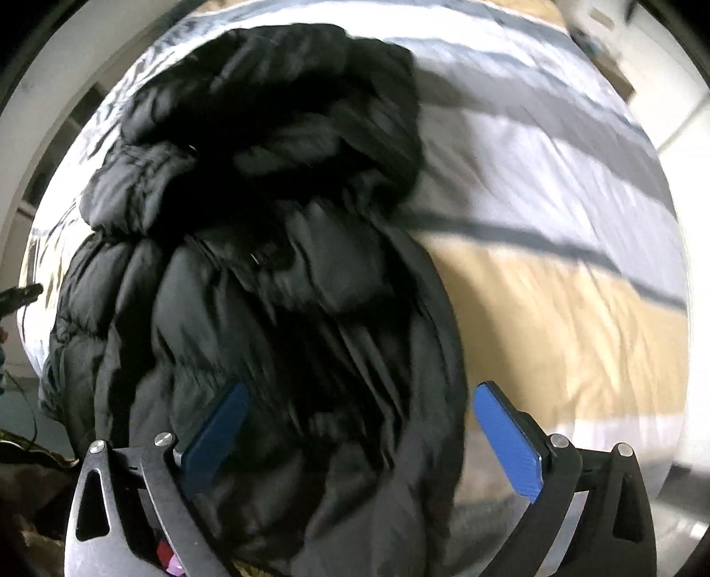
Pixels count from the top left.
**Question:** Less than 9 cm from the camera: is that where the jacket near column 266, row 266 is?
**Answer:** no

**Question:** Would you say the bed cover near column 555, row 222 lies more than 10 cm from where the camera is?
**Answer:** yes

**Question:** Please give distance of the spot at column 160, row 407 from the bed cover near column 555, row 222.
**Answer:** Looks like 40.3 cm.

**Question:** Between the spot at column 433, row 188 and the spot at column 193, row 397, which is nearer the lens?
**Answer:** The spot at column 193, row 397 is closest.

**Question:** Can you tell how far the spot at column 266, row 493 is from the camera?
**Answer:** Roughly 15.0 cm.

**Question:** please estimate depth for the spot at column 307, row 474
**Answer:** I'd estimate 16.2 cm.

